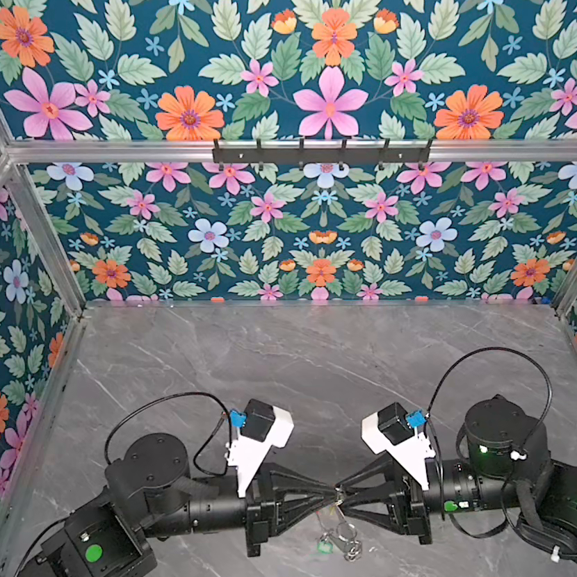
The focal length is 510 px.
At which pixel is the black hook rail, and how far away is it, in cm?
(299, 153), 93.6 cm
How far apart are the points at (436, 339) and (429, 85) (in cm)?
53.1
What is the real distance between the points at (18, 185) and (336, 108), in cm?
62.2
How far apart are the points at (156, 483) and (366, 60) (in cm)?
75.4
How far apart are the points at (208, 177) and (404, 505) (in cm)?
75.4
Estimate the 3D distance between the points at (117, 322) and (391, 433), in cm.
87.6
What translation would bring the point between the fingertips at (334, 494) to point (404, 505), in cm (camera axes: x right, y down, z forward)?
7.2, 0.4, -2.3
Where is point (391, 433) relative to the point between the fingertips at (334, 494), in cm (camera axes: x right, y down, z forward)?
5.5, -7.3, -4.1
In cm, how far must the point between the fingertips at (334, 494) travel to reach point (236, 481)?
11.1
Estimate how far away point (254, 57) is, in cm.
83.7
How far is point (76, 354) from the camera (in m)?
1.161
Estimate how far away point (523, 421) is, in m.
0.482
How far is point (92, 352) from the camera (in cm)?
115.8
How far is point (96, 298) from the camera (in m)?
1.259
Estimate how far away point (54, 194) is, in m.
1.039
